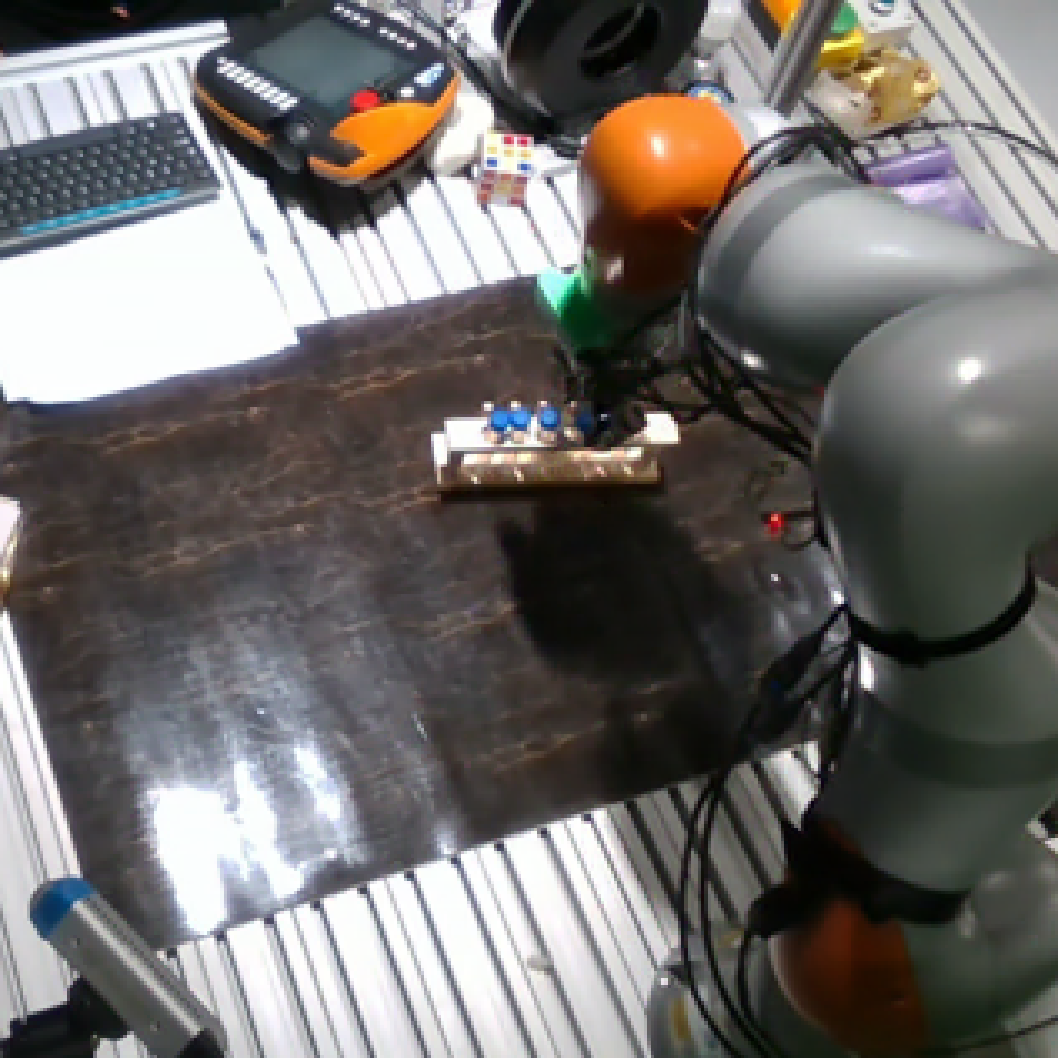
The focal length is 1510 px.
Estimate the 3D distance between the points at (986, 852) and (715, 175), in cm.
49.7
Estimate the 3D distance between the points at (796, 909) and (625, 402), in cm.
55.3
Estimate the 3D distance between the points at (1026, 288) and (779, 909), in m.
0.419
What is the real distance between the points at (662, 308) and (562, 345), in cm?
24.2
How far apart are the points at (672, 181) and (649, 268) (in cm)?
8.2
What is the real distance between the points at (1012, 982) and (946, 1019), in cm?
4.9
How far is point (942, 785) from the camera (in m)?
0.892
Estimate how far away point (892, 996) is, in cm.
94.5
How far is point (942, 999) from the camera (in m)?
0.945
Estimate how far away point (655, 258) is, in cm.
111.5
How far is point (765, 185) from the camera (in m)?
0.973
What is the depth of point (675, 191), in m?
1.065
